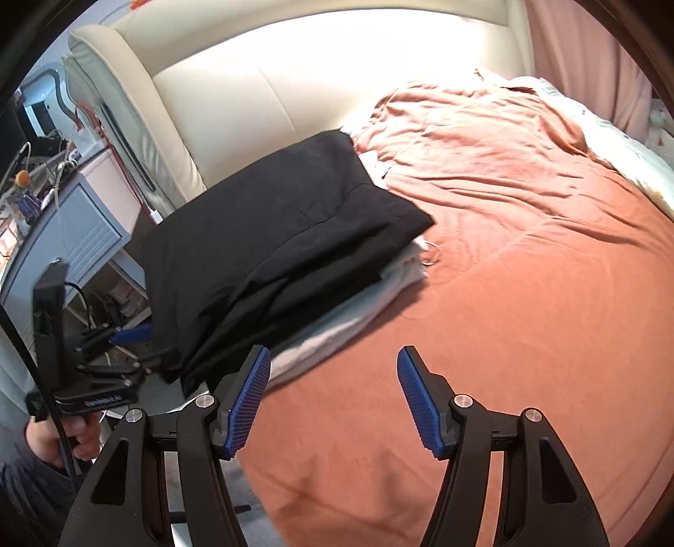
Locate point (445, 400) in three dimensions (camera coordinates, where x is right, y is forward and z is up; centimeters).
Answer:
(3.9, 8.0, -3.9)

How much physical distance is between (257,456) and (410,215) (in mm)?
318

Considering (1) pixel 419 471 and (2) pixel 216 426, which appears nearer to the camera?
(2) pixel 216 426

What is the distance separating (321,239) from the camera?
226 mm

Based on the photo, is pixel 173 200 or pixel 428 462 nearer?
pixel 428 462

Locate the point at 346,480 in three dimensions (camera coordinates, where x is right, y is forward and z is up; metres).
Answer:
(0.015, 0.223, -0.204)

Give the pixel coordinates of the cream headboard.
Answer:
(274, 93)

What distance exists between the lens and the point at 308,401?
0.295 metres

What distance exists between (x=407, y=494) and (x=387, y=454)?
5.2 centimetres

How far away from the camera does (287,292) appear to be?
0.220 metres

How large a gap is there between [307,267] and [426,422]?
0.551 ft

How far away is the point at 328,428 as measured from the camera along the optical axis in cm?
26.8

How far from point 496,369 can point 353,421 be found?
6.92 inches

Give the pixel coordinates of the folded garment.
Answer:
(287,236)

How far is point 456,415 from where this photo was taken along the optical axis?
0.072m

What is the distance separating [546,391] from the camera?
21.4 cm

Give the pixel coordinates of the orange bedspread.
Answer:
[527,295]

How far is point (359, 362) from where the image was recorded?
31.2 cm

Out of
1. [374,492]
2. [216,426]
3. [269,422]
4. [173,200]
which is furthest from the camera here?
[173,200]

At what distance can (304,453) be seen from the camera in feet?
0.832
